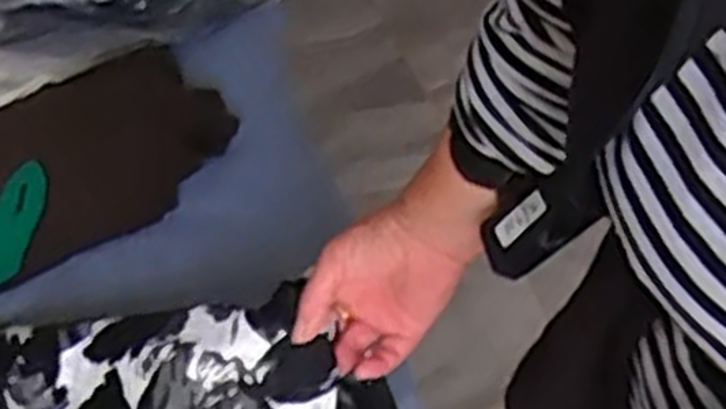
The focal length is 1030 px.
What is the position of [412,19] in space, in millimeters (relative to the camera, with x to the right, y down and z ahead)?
(98, -371, 2083)

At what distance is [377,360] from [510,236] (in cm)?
14.8

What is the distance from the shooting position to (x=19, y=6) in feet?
3.754

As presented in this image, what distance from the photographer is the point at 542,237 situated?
529mm

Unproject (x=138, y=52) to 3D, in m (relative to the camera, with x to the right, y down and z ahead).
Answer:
(-0.234, -0.158, 1.071)

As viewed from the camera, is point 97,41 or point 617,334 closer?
point 617,334

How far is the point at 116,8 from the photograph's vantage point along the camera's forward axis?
3.811 feet

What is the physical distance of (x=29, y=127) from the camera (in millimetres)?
950

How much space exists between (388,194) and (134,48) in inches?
29.26

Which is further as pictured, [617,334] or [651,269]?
[617,334]

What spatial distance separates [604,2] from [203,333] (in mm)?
426

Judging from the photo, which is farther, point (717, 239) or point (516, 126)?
point (516, 126)

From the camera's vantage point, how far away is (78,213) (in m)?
0.912

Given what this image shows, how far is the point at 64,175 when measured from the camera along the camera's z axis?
3.004 feet

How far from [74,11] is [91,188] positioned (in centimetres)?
31.2

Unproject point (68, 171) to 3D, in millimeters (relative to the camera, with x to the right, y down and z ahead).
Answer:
(-264, -30, 919)

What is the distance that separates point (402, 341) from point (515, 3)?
0.820 feet

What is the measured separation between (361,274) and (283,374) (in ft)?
0.259

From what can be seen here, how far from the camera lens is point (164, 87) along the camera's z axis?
41.23 inches

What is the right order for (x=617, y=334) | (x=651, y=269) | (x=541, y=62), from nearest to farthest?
1. (x=651, y=269)
2. (x=617, y=334)
3. (x=541, y=62)

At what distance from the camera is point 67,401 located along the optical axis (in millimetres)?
689

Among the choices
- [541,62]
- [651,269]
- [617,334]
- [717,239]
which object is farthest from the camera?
[541,62]

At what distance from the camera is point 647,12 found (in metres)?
0.267
